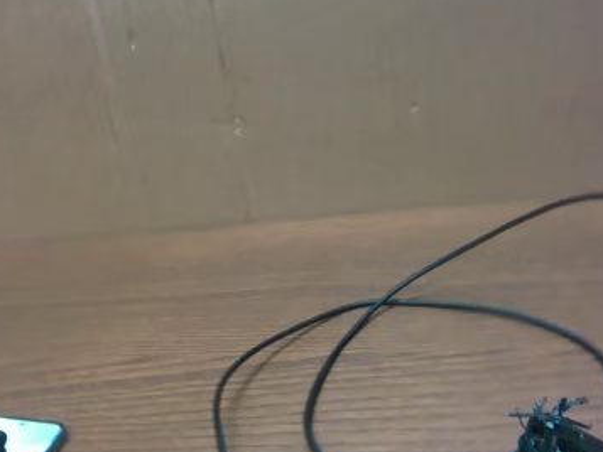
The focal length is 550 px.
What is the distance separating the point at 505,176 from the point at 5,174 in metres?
0.605

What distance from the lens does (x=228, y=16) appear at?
1.873ft

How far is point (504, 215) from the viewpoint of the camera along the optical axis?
58.0cm

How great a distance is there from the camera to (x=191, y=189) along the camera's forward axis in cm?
65.7

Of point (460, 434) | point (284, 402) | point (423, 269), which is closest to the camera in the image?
point (460, 434)

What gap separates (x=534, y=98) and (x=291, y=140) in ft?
0.818

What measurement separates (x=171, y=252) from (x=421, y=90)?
322mm

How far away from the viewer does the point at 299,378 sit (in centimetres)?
39.1

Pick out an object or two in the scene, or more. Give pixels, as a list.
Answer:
- cable (429,302)

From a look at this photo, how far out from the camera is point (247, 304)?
491mm

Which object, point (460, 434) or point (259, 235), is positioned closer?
point (460, 434)

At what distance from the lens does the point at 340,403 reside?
0.362 meters

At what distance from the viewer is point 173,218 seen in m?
0.676

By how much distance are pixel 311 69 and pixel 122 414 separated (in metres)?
0.386

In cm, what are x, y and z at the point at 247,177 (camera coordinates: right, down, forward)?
(-6.4, -5.6, 64.1)

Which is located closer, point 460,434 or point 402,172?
point 460,434

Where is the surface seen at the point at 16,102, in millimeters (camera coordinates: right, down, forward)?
(-347, -151, 641)

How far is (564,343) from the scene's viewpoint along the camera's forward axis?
38.8 cm
